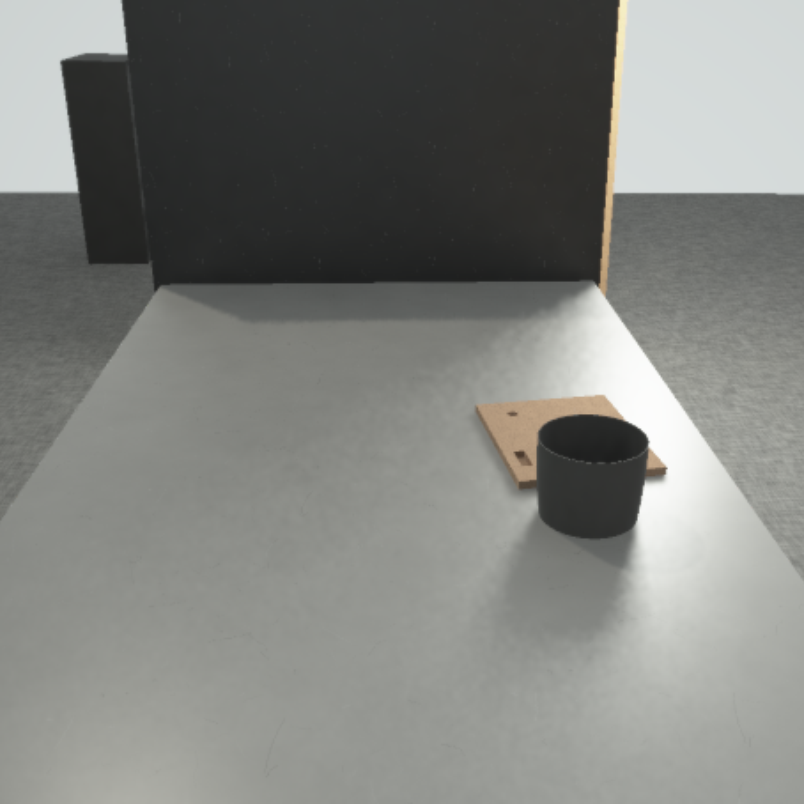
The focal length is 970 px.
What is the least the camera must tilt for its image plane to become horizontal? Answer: 66 deg
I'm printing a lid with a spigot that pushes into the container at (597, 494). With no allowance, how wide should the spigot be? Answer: 102 millimetres
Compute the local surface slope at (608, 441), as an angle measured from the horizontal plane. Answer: 88 deg
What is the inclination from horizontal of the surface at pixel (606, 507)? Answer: 86 deg
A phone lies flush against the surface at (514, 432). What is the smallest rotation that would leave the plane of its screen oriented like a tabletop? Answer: 0 deg
